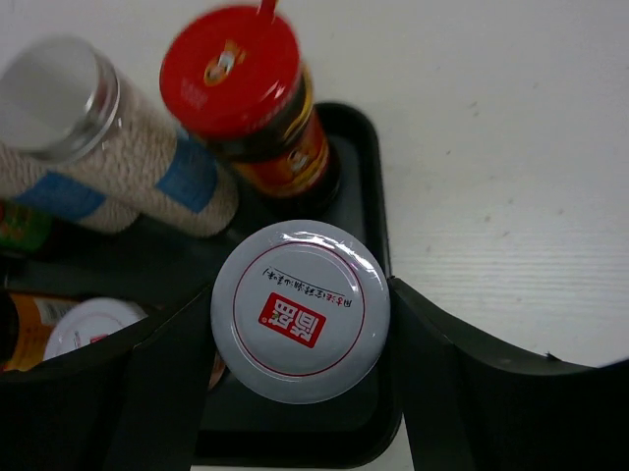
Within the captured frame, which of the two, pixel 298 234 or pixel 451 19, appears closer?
pixel 298 234

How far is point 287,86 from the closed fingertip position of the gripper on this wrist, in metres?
0.085

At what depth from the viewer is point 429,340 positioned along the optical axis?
91 millimetres

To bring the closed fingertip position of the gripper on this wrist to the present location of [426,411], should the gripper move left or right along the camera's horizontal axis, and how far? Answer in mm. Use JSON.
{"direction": "right", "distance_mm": 32}

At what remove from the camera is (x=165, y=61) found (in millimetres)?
174

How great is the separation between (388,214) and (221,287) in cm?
16.8

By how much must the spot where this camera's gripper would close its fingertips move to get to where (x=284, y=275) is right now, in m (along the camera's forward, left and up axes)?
(-0.017, 0.006, 0.007)

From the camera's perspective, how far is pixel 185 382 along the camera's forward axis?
107 millimetres

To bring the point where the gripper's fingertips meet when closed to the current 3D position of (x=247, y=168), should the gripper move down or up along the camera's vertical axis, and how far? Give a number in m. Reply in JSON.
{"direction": "up", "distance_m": 0.057}

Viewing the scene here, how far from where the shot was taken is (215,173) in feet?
0.851

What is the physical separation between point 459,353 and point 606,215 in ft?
0.765

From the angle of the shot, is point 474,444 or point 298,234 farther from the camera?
point 298,234

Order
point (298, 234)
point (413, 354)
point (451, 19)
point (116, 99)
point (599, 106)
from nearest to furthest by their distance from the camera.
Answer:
point (413, 354), point (298, 234), point (116, 99), point (599, 106), point (451, 19)

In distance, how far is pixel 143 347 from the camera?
0.276ft

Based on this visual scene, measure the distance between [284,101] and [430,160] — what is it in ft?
0.487

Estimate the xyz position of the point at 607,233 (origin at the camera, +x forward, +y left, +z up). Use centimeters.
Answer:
(24.2, -18.5, 0.4)

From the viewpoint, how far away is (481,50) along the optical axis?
29.2 centimetres

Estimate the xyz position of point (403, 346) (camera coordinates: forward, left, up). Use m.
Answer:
(0.119, -0.027, -0.033)

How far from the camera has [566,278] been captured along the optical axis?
0.790 feet

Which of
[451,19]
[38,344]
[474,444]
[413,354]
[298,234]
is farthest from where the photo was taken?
[451,19]

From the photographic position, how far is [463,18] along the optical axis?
0.302 meters

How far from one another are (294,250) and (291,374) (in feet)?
0.134

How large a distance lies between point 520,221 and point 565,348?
0.083 meters

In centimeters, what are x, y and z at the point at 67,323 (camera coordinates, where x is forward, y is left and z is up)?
(19.7, 12.8, -4.3)

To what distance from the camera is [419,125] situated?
0.942 feet

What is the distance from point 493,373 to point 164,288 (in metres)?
0.279

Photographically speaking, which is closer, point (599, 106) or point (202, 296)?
point (202, 296)
